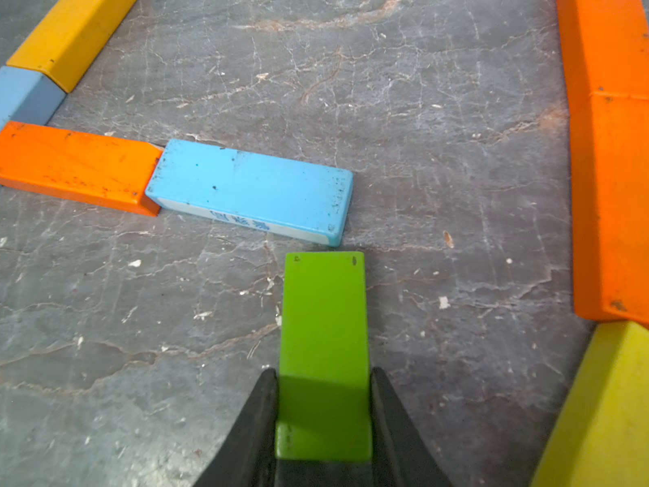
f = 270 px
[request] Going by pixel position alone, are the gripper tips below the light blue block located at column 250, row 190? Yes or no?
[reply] Yes
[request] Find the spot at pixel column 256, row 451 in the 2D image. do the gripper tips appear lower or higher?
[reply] Higher
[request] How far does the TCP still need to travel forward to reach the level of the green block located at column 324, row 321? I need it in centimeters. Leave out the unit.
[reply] 0.8
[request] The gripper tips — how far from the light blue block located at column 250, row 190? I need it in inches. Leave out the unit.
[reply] 3.1
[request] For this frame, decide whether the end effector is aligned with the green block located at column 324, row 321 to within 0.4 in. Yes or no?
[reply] No
